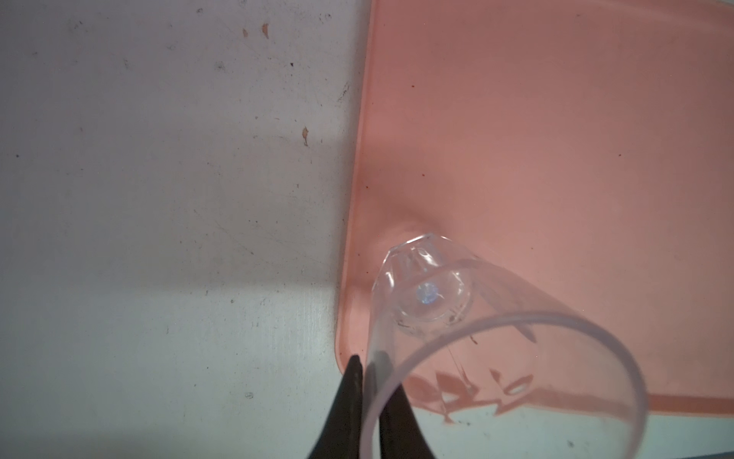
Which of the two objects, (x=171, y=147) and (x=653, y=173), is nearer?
(x=171, y=147)

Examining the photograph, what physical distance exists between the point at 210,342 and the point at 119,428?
0.077 meters

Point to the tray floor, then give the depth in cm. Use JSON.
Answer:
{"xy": [555, 139], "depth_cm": 17.5}

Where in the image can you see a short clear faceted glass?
[428,293]

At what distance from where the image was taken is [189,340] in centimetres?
16.7

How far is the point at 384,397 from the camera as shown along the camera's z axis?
0.227 ft

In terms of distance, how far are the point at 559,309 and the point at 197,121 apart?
0.270 meters

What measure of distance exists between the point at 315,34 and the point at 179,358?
0.696ft

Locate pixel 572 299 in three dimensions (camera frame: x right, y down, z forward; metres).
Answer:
(0.146, 0.050, 0.185)

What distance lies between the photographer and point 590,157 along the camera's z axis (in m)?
0.179

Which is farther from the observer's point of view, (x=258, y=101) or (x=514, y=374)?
(x=514, y=374)

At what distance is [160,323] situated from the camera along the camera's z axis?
16.4 centimetres

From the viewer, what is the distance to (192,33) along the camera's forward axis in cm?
15.4

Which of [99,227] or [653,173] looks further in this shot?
[653,173]

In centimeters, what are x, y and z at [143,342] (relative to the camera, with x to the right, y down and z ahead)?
(-14.5, 7.0, 16.4)

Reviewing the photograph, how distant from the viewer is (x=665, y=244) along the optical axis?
0.189m

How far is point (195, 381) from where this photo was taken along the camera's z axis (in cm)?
16.9

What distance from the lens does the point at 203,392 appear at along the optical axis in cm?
17.0

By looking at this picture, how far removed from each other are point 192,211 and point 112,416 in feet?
0.442
